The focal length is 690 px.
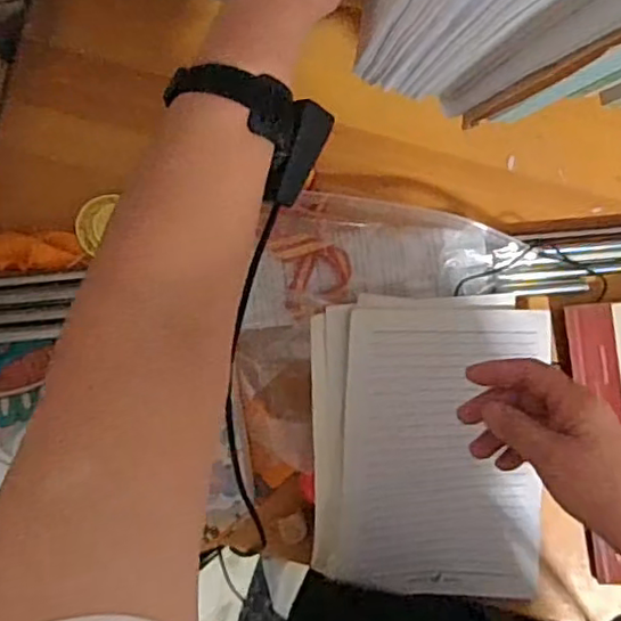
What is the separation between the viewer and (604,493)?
418mm

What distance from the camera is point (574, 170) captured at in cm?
64.4

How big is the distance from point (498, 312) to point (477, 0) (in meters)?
0.347

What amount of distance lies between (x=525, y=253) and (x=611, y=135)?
147mm

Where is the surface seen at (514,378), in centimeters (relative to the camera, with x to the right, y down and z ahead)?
(13.8, 4.4, 47.7)

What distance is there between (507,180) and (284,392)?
0.946 ft

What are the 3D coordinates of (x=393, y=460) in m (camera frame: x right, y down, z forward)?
(0.072, 0.126, 0.619)

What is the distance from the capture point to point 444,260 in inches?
24.05

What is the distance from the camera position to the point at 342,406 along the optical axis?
1.960 feet

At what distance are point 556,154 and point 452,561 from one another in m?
0.384

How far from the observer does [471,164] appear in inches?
25.25

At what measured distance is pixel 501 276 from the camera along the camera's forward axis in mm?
622

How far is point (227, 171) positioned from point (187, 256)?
63mm

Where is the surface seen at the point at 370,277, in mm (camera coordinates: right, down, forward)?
(54, -32, 616)

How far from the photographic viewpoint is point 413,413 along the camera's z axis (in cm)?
61.8

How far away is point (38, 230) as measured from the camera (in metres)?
0.616

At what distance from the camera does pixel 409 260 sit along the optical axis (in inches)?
24.16

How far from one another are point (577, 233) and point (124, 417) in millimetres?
501
